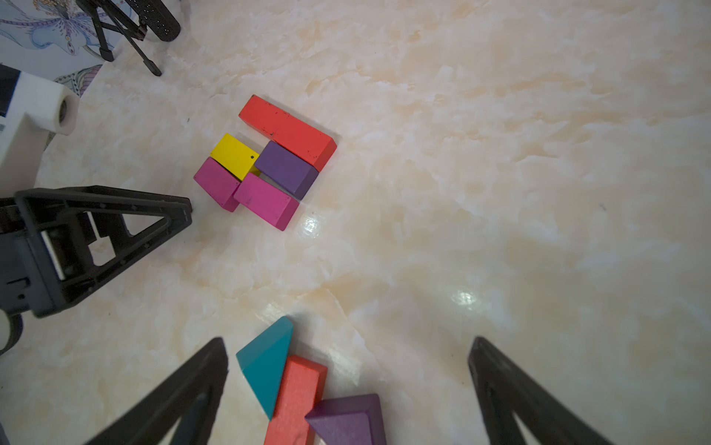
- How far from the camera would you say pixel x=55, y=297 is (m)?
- approx. 0.134 metres
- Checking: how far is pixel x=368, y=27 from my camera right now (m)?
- approx. 0.274 metres
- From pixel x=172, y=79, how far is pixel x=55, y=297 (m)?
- approx. 0.335 metres
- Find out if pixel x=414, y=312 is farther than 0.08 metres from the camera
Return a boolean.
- true
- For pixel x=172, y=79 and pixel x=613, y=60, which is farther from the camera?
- pixel x=172, y=79
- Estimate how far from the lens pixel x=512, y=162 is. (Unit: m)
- approx. 0.186 metres
